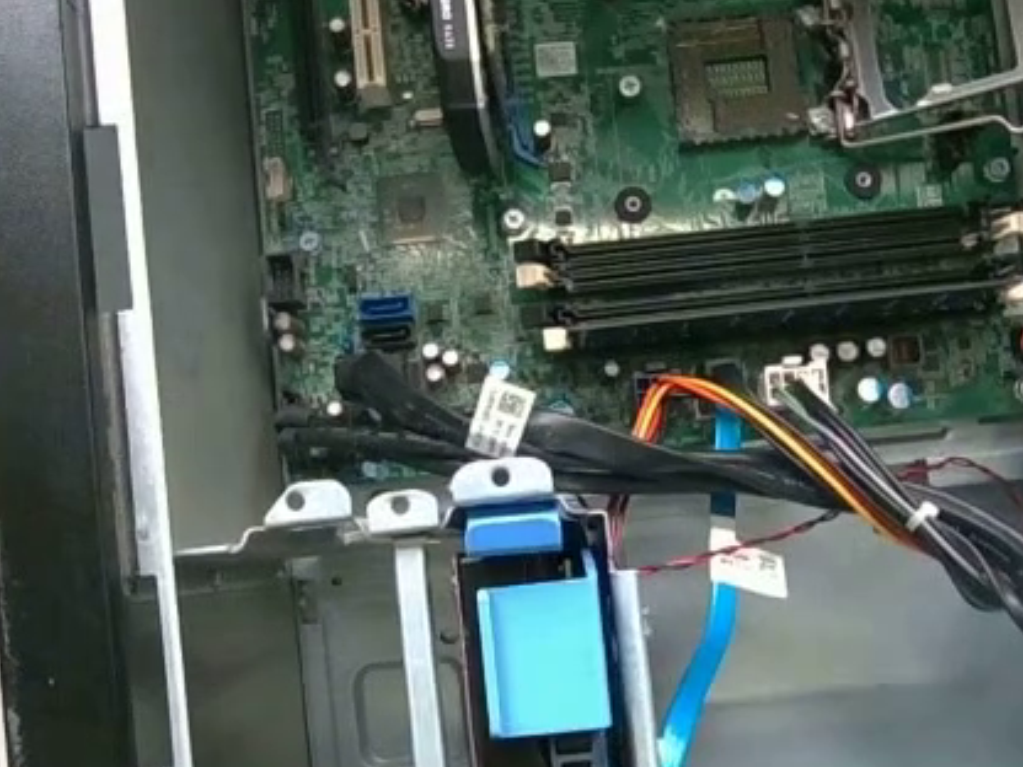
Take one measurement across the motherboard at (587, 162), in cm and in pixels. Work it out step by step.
Actual size ≈ 24.1 cm
Endpoints: (259, 162), (1011, 162)
Apparent size = 1011 - 259 = 752 px
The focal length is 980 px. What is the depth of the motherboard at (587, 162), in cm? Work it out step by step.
Distance from the camera = focal length * actual size / apparent size = 980 * 24.1 / 752 = 31.4 cm
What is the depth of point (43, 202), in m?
0.156
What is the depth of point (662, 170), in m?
0.314
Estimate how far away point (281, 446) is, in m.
0.298
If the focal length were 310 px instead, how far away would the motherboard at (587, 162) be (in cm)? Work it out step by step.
Distance from the camera = focal length * actual size / apparent size = 310 * 24.1 / 752 = 9.9 cm
